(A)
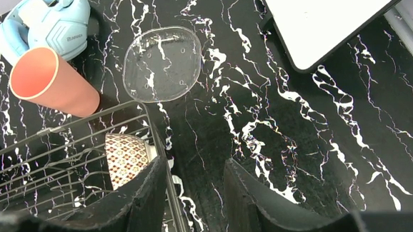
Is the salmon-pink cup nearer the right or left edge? Left
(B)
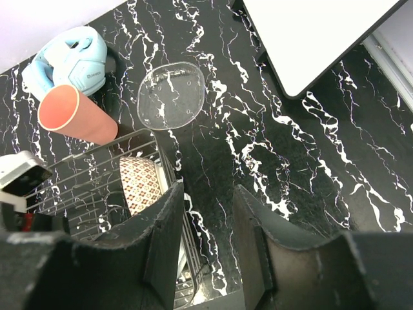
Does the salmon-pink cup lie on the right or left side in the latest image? Left
